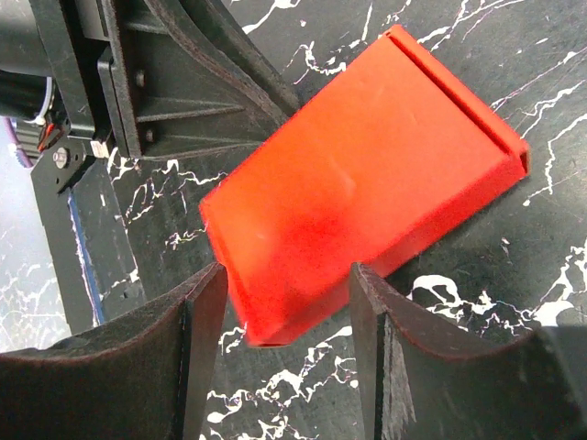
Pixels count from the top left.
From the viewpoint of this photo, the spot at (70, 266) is 37.5 cm away.
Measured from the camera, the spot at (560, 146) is 15.3 cm away.
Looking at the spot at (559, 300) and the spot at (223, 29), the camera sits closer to the spot at (559, 300).
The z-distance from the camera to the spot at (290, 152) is 18.0 cm.
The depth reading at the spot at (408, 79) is 15.7 cm.
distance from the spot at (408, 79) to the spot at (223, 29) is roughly 9.0 cm
